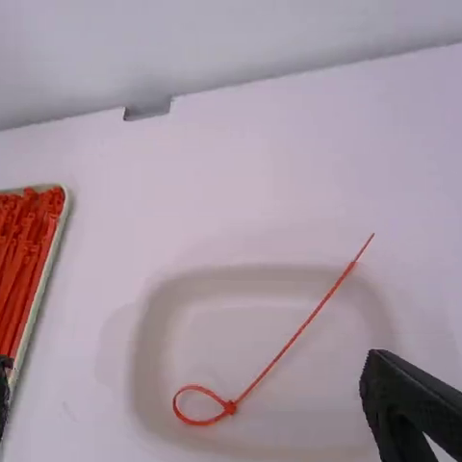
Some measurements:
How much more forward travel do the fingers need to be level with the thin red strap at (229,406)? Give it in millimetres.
123mm.

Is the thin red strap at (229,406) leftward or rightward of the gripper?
Right.

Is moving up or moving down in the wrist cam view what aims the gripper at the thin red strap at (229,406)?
Down.

